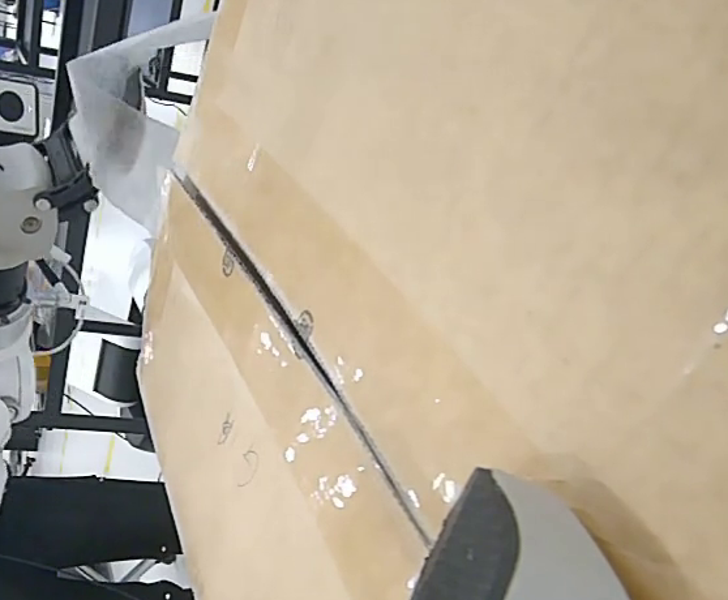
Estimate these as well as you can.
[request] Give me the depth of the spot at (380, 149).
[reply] 15.6 cm
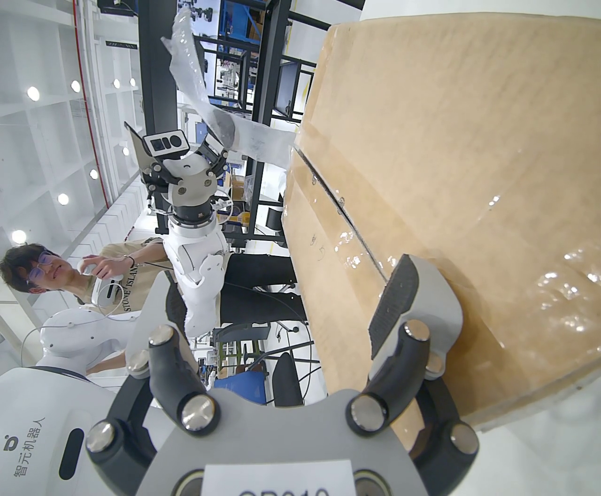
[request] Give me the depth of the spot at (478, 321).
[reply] 7.2 cm
